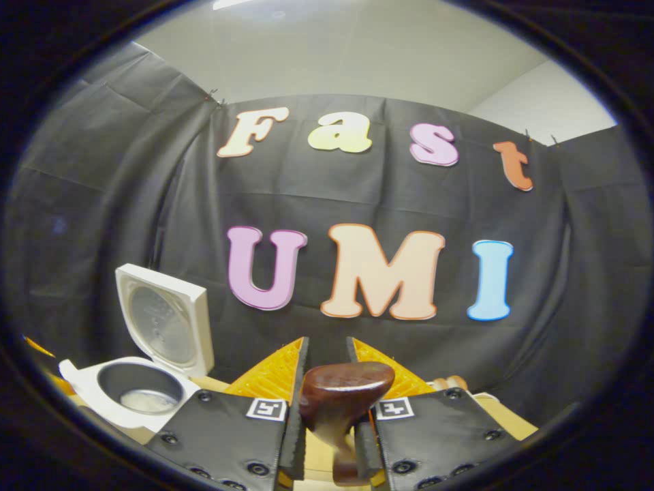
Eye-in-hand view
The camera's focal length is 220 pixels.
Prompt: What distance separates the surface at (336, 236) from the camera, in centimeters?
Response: 65.8 centimeters

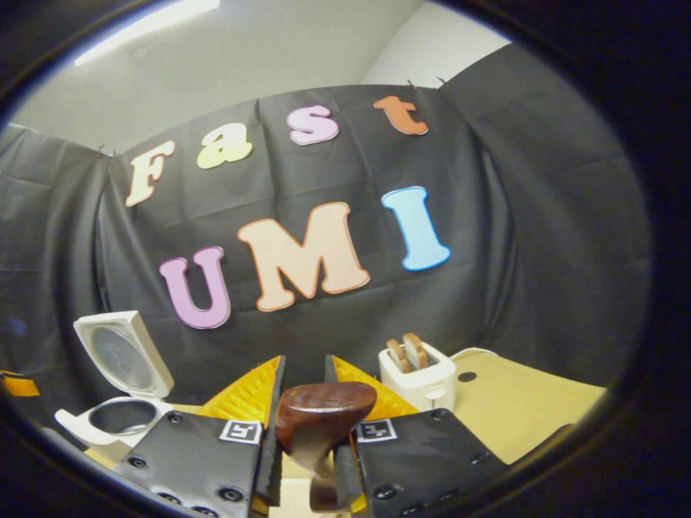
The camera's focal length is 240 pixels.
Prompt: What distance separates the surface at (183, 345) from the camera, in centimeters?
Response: 65.2 centimeters

